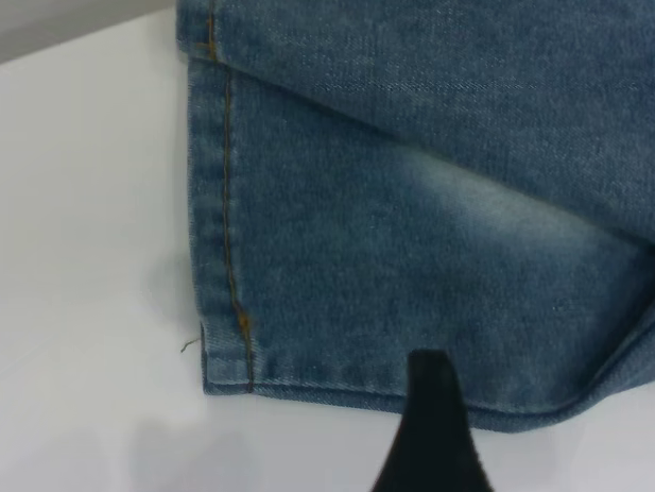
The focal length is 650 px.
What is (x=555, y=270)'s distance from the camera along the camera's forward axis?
24.8 cm

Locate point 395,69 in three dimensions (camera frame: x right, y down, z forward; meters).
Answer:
(0.025, -0.065, 0.239)

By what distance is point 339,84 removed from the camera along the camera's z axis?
0.239 m

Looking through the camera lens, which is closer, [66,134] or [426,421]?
[426,421]

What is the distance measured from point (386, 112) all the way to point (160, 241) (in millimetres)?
97

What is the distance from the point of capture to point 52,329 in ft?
0.775

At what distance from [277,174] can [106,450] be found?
0.115 meters

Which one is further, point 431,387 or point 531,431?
point 531,431

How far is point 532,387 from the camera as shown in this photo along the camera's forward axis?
23.9cm

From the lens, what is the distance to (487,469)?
0.243 m

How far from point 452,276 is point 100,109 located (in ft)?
0.485

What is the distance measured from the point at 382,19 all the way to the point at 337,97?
34 millimetres

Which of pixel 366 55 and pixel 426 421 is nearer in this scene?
pixel 426 421

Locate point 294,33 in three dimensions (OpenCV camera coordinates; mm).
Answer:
(-12, -77, 239)

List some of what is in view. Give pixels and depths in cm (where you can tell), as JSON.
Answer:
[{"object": "leg", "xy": [417, 225], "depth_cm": 24.5}, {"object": "loose thread", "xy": [190, 343]}]

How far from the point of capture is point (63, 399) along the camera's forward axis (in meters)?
0.233

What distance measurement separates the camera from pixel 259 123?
0.247m

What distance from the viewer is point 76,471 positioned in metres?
0.229
